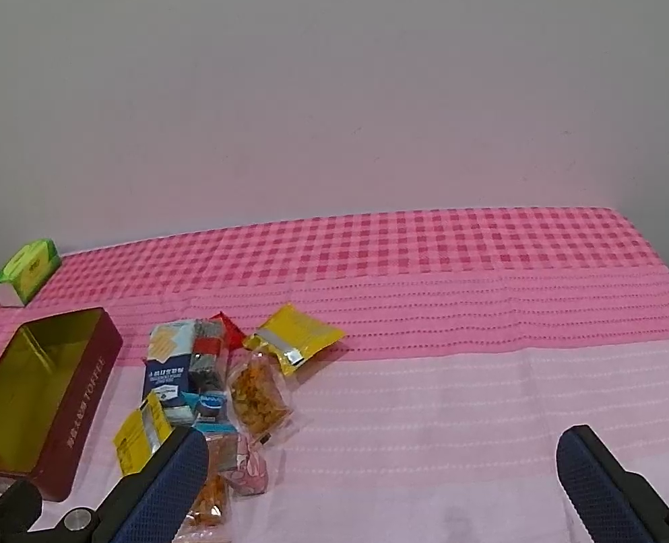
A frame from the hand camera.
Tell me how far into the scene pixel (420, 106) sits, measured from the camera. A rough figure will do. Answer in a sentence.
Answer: The estimated depth of pixel (420, 106) from the camera is 21 in.
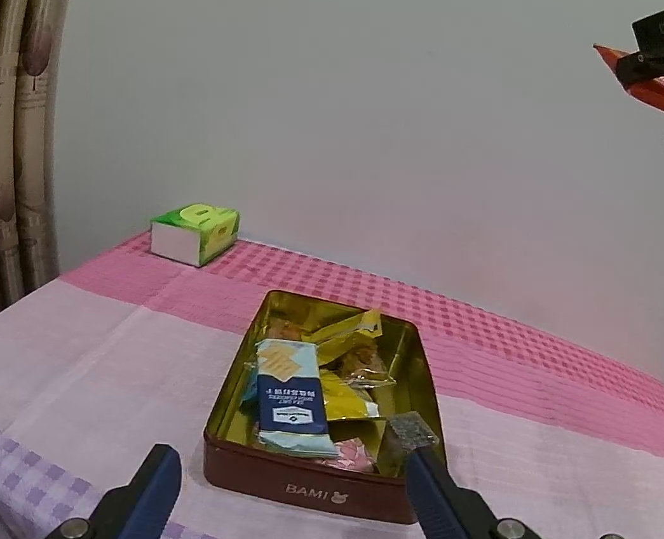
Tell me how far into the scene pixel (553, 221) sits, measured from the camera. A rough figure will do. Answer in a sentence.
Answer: The estimated depth of pixel (553, 221) from the camera is 24 in.
